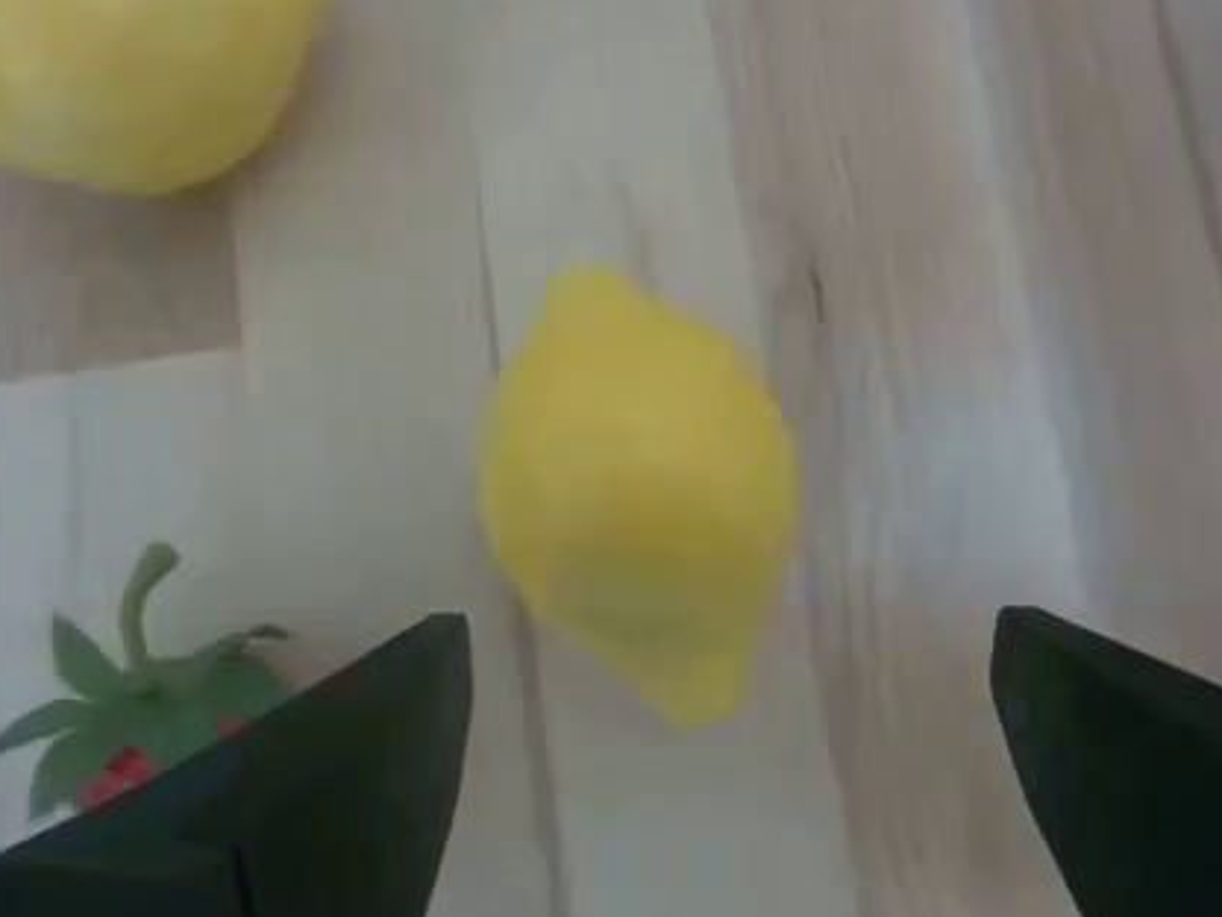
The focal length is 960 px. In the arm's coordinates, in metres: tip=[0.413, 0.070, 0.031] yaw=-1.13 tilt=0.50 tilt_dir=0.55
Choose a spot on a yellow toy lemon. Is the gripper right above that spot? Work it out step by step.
Yellow toy lemon: at (635, 501)
Where the gripper would land: (730, 641)
Gap right in the picture ~ -0.012 m
Gap up in the picture ~ 0.018 m
Picture right, in the arm's axes = (cos(yaw), sin(yaw)) = (cos(-1.13), sin(-1.13)) = (0.427, -0.904)
Picture up, in the arm's axes = (-sin(yaw), cos(yaw)) = (0.904, 0.427)
Move = gap right * picture right + gap up * picture up = -0.012 * (0.427, -0.904) + 0.018 * (0.904, 0.427) = (0.011, 0.019) m
New position = tip + move = (0.413, 0.070) + (0.011, 0.019) = (0.424, 0.089) m
Distance to move = sqrt(0.011**2 + 0.019**2) = 0.022 m
Lined up (within 0.02 m)? 0.022 >= 0.02, so no
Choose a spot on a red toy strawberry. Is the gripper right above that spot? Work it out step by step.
Red toy strawberry: at (154, 709)
Where the gripper would land: (730, 641)
Gap right in the picture ~ -0.092 m
Gap up in the picture ~ -0.012 m
Picture right, in the arm's axes = (cos(yaw), sin(yaw)) = (cos(-1.13), sin(-1.13)) = (0.427, -0.904)
Picture up, in the arm's axes = (-sin(yaw), cos(yaw)) = (0.904, 0.427)
Move = gap right * picture right + gap up * picture up = -0.092 * (0.427, -0.904) + (-0.012) * (0.904, 0.427) = (-0.050, 0.078) m
New position = tip + move = (0.413, 0.070) + (-0.050, 0.078) = (0.363, 0.148) m
Distance to move = sqrt((-0.050)**2 + 0.078**2) = 0.093 m
Lined up (within 0.02 m)? 0.093 >= 0.02, so no
